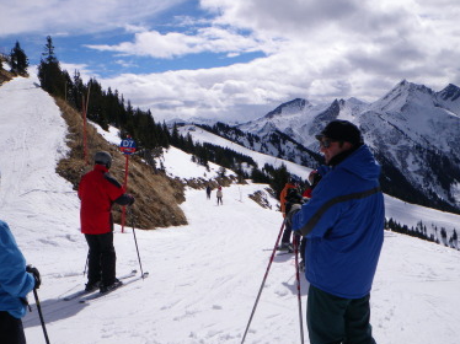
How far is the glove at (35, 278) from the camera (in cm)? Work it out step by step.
Opposite edges: (29, 264), (38, 288)
Real size: about 13.8 cm
Apparent size = sqrt((38 - 29)^2 + (288 - 264)^2) = 26 px
Focal length: about 480 px
Depth = focal length * real size / apparent size = 480 * 13.8 / 26 = 254.8 cm
